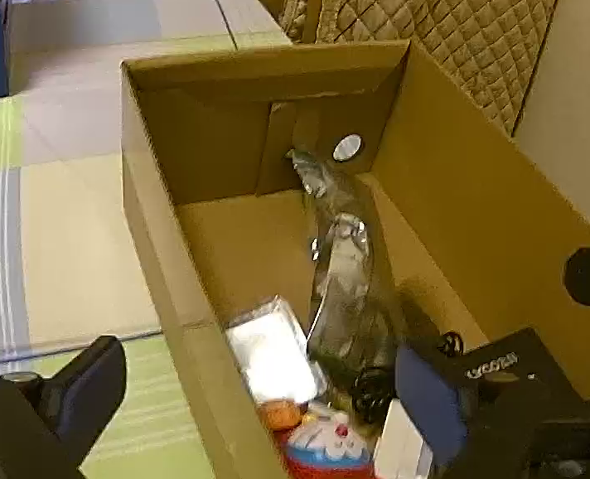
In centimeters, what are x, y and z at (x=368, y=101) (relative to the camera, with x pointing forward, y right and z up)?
(44.7, 5.4, 10.1)

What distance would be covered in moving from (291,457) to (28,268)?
0.227 meters

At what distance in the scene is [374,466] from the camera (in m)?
0.283

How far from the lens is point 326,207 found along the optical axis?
39.5 cm

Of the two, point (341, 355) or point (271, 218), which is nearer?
point (341, 355)

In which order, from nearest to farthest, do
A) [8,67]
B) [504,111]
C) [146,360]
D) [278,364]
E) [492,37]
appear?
[278,364] → [146,360] → [8,67] → [492,37] → [504,111]

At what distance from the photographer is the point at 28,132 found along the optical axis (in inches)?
18.59

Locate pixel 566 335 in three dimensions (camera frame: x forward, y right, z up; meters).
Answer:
(0.343, 0.162, -0.059)

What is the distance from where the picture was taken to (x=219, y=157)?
0.427 m

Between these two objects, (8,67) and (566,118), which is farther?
(566,118)

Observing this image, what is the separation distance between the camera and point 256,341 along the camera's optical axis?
337 millimetres

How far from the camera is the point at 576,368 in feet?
1.112

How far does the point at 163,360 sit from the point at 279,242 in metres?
0.126

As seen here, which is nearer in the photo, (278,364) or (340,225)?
(278,364)

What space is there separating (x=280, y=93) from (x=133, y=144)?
112 mm

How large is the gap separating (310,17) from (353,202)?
42.2 centimetres

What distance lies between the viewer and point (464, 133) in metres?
0.396

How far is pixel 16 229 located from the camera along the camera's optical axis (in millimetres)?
405

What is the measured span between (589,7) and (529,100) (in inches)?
7.79

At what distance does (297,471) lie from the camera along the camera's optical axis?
10.24 inches

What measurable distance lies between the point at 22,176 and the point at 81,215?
64 millimetres

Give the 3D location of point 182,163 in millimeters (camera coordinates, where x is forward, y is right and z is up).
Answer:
(418, -77, 52)

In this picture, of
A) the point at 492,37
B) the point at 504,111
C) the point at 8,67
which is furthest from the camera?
the point at 504,111
